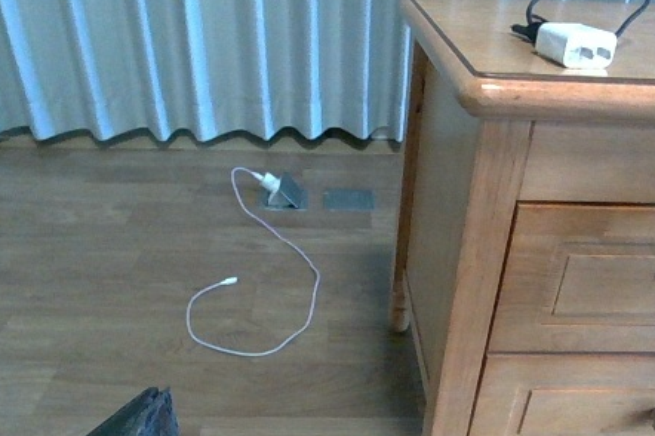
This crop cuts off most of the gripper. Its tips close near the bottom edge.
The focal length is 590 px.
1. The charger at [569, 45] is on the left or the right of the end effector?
Right.
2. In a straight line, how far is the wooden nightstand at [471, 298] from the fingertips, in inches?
16.1 inches.
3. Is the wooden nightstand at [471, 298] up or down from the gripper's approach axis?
Down.
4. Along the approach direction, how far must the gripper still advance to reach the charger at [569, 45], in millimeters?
358 millimeters.
